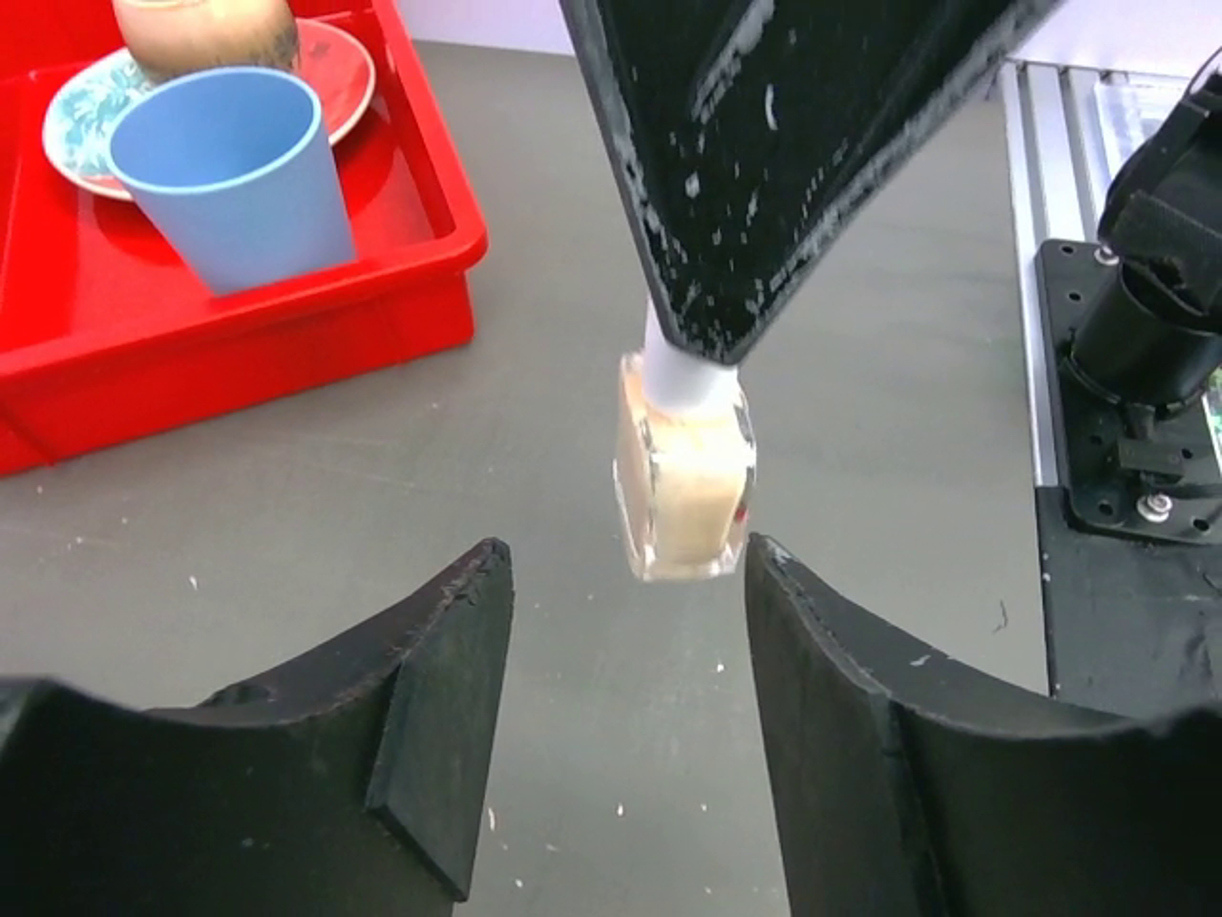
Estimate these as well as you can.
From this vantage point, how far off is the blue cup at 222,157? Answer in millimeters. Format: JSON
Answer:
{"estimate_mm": 350}
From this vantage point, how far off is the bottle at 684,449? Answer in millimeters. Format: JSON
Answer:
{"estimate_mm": 122}
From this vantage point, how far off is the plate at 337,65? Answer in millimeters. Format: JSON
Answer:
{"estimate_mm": 537}
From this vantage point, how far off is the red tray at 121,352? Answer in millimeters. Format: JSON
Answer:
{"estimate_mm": 318}
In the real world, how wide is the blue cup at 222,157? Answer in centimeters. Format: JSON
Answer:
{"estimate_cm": 7.9}
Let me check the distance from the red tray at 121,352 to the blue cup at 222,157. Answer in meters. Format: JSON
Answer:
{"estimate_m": 0.105}
